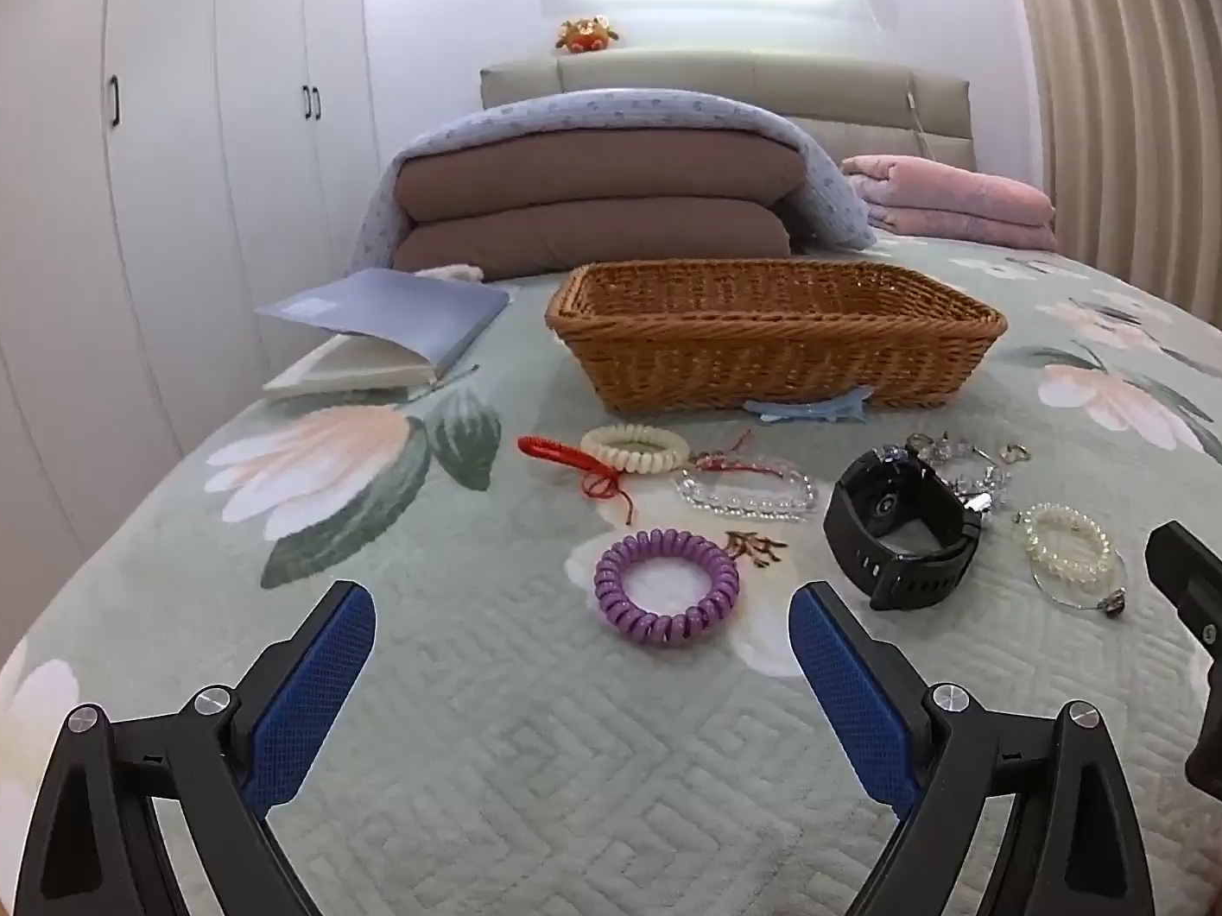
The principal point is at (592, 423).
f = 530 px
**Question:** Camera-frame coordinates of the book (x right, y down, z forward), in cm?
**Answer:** (-15.4, -9.2, 42.5)

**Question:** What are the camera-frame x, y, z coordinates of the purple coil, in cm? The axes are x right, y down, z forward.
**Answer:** (3.7, 5.9, 16.2)

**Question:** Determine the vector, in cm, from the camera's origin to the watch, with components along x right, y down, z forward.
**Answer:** (12.5, 2.3, 19.5)

